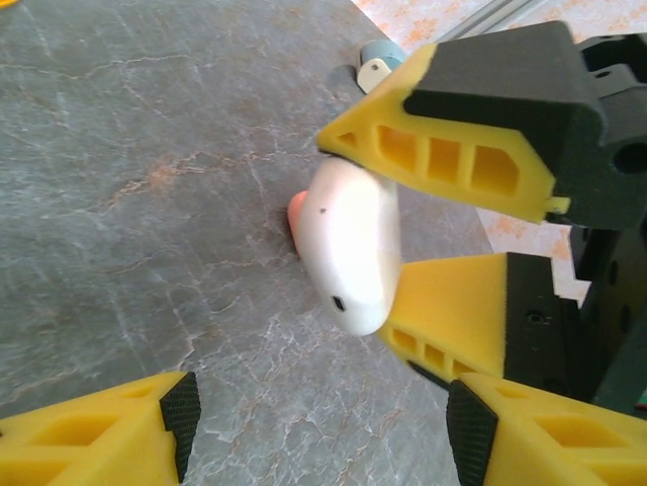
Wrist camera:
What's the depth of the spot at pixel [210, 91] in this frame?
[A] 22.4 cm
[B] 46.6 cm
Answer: A
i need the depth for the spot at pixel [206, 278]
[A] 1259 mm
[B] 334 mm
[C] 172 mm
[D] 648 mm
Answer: C
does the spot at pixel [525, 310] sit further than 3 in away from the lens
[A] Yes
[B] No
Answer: A
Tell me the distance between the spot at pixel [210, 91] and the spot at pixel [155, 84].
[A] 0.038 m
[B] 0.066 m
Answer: A
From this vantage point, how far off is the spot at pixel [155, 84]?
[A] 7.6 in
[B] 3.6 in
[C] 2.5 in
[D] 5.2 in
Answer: A
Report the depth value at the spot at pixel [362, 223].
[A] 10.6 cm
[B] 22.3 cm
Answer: A
